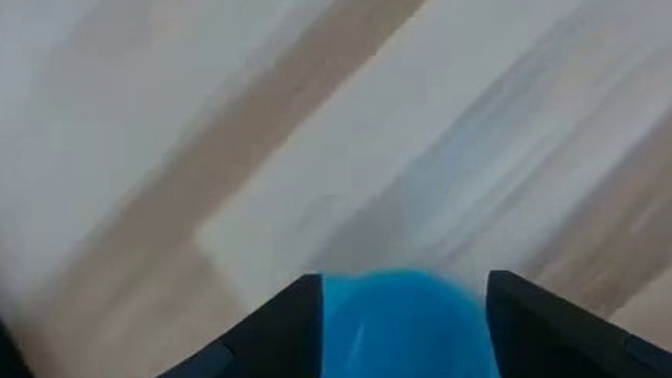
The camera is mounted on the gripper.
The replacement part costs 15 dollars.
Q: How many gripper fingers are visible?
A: Two gripper fingers are visible.
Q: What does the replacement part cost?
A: 15 dollars
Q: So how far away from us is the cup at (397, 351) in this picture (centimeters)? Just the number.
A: 22.3
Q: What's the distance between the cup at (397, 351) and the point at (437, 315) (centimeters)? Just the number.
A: 2.4
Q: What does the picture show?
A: A blurry view of a bright blue, rounded object between dark gripper fingers, over a surface with a wood plank pattern in brown, white and grey.
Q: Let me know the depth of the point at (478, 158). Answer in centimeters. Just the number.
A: 24.5
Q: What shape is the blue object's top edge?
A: Its top edge is curved and rounded.
